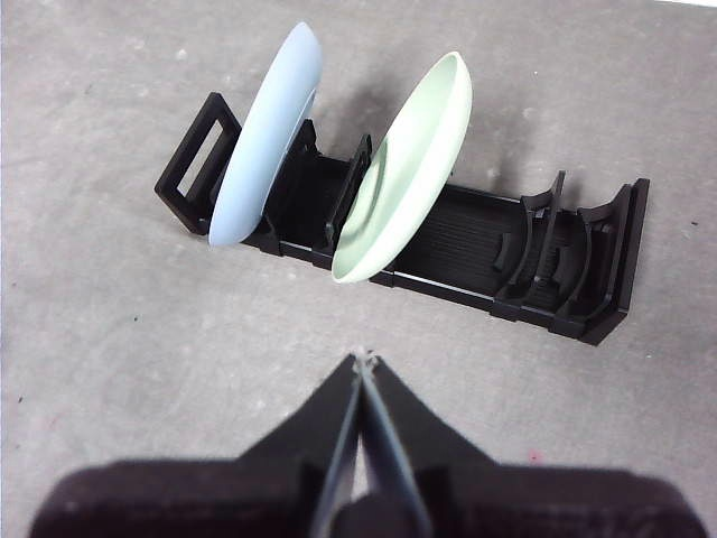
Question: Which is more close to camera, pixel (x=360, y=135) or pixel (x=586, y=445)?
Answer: Pixel (x=586, y=445).

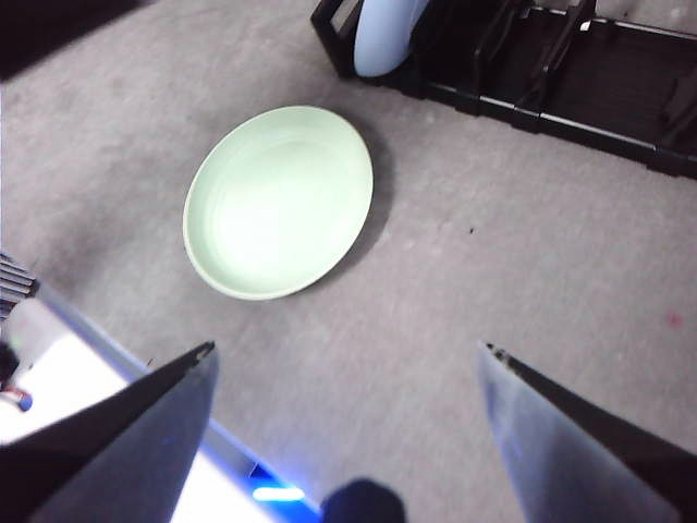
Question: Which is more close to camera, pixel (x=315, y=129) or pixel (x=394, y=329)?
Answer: Pixel (x=394, y=329).

